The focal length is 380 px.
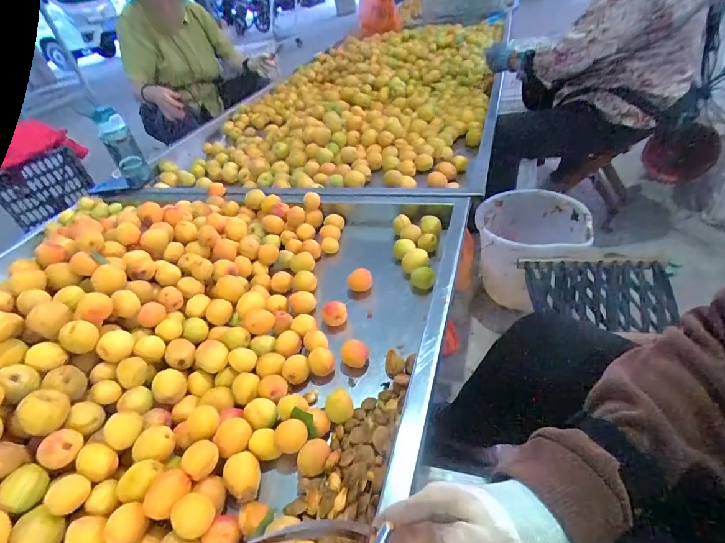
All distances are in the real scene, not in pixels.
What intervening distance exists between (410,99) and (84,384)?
115.7 cm

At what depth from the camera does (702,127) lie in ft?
3.461

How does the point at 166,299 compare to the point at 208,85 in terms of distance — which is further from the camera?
the point at 208,85

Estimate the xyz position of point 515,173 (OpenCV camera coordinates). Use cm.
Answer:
(49.9, -32.2, 124.3)

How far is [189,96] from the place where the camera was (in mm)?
1677

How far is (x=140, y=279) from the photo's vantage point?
0.572 metres

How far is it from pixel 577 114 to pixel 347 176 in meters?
0.684

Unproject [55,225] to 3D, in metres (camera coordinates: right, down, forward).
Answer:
(-0.750, -0.113, 0.927)

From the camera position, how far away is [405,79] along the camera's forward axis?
136.3 centimetres

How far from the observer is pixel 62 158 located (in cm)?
143.1

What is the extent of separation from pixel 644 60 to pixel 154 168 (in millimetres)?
1340

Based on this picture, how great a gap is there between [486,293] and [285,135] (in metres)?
0.762

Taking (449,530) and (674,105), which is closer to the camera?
(449,530)

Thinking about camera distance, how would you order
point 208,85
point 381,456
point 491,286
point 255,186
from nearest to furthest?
1. point 381,456
2. point 255,186
3. point 491,286
4. point 208,85

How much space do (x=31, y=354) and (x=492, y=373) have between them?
661 mm

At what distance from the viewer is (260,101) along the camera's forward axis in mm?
1477

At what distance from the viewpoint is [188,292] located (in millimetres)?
598

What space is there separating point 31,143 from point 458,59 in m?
1.588

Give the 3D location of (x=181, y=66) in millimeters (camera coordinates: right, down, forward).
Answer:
(-783, -891, 1648)

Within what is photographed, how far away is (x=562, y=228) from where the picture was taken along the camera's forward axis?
97.1 cm

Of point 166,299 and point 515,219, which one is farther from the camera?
point 515,219

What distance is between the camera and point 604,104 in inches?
39.56

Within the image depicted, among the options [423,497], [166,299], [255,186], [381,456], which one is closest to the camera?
[423,497]
